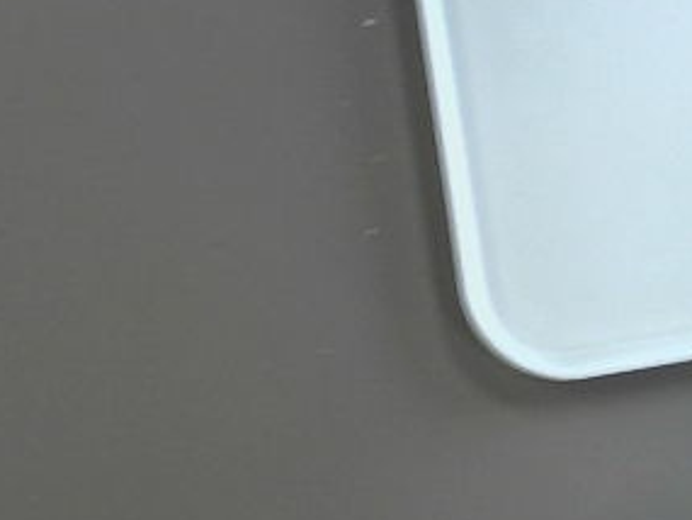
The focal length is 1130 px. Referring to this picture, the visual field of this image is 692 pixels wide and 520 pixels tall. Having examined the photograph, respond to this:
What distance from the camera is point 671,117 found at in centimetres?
39.2

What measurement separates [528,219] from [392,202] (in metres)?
0.05

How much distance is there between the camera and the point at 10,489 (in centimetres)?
34.3

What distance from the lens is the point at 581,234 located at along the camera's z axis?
0.38 m

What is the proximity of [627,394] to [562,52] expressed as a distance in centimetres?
11.9

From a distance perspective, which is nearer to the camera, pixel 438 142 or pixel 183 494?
pixel 183 494

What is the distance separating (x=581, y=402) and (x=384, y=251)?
0.08 m

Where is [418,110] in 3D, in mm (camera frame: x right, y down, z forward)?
(24, -50, 383)

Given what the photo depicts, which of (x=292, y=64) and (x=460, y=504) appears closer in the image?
(x=460, y=504)

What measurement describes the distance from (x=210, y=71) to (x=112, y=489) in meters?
0.14

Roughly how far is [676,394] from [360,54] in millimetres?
155

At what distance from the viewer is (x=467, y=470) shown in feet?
1.18

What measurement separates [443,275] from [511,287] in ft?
0.07

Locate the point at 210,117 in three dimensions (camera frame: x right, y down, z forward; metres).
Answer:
(-0.044, -0.046, 0.375)

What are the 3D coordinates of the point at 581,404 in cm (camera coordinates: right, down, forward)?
(7.8, 4.8, 36.8)

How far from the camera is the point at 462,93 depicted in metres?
0.39

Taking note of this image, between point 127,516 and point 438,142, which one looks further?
point 438,142

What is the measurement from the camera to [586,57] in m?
0.39

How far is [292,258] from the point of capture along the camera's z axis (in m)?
0.37

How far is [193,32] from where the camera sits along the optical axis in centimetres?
38.0

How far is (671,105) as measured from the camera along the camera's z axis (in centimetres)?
39.3
